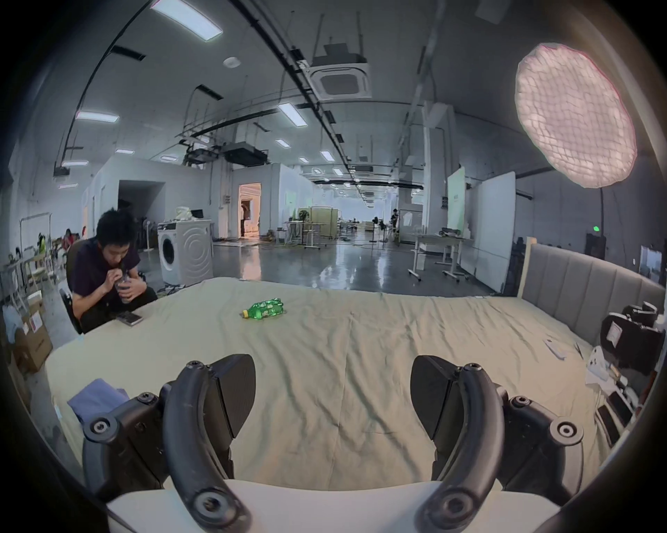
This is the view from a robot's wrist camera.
- the point at (x=310, y=339) depth from viewpoint: 57.6 cm
- the point at (x=457, y=315) depth from viewpoint: 73.4 cm
- lens-to-point at (x=315, y=423) distance: 29.0 cm
- the point at (x=234, y=177) compared to the point at (x=390, y=316), nearer: The point at (x=390, y=316)
